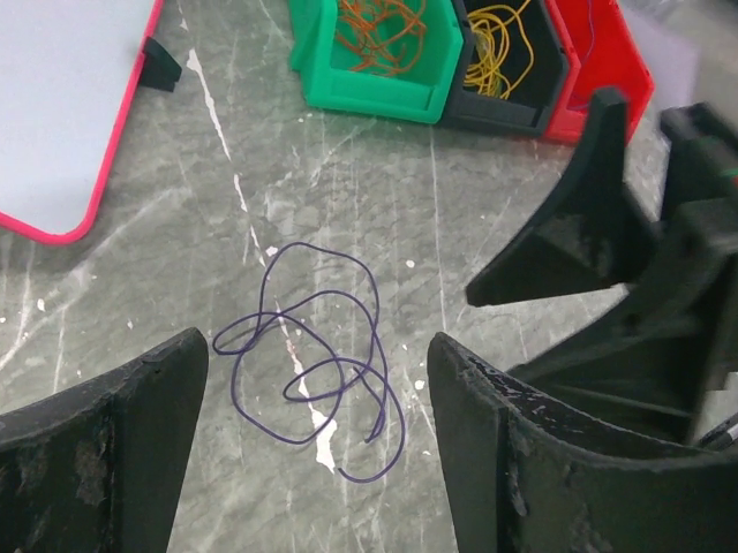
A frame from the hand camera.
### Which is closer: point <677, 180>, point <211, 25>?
point <677, 180>

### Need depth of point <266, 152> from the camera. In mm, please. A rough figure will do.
about 374 mm

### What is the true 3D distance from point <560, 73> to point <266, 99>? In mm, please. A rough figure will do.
about 264 mm

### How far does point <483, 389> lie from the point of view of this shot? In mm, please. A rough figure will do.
about 98 mm

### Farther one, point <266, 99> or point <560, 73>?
point <560, 73>

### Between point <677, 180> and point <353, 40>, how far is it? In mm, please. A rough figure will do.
about 342 mm

